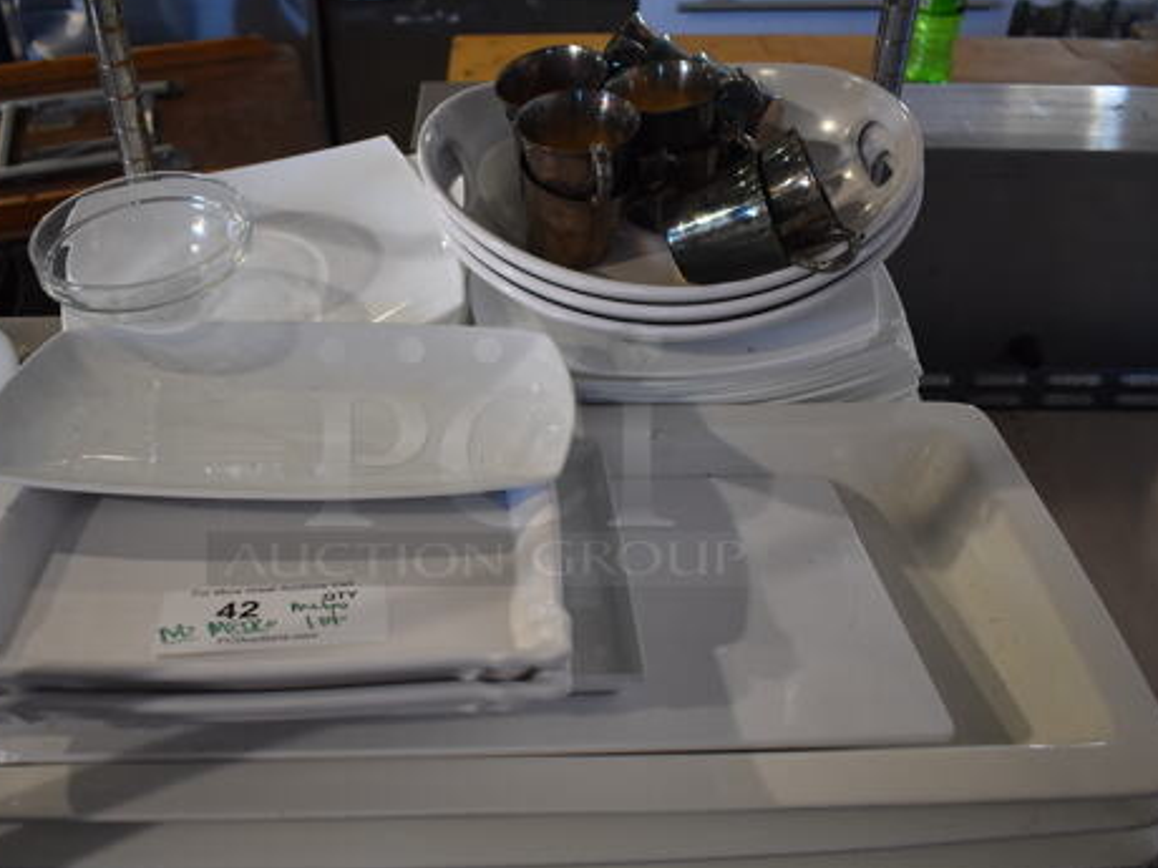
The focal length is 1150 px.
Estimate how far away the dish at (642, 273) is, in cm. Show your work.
Endpoints: (442, 212), (926, 177)
Physical size ≈ 33.0 cm
Size in pixels = √((926 − 442)² + (212 − 177)²) = 485 px
Distance from the camera = focal length × physical size ÷ size in pixels = 1150 × 33.0 ÷ 485 = 78.2 cm
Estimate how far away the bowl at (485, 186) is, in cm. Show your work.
Endpoints: (421, 173), (923, 135)
Physical size ≈ 34.3 cm
Size in pixels = √((923 − 421)² + (173 − 135)²) = 503 px
Distance from the camera = focal length × physical size ÷ size in pixels = 1150 × 34.3 ÷ 503 = 78.4 cm
